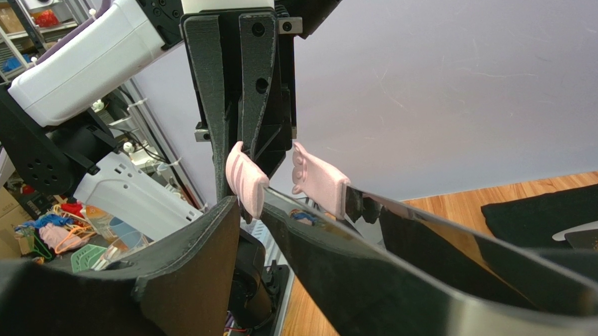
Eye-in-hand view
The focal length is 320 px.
Q1. I'd like the distance from the camera to the surface at 456,193. Report lengths in cm.
A1. roughly 60.8 centimeters

Q2. Need to know the nearer one: the surface at 10,122 or the surface at 403,117.
A2. the surface at 10,122

Q3. In this image, is the surface at 390,105 over 90 centimeters away from the camera? Write 1 for yes and 0 for no.
A3. 0

Q4. Tell me which of the surface at 178,43 and the surface at 141,295 sits nearer to the lens.
A4. the surface at 141,295

Q5. Give the depth of the surface at 369,54 relative to the camera. Report lengths in cm.
A5. roughly 56.9 centimeters

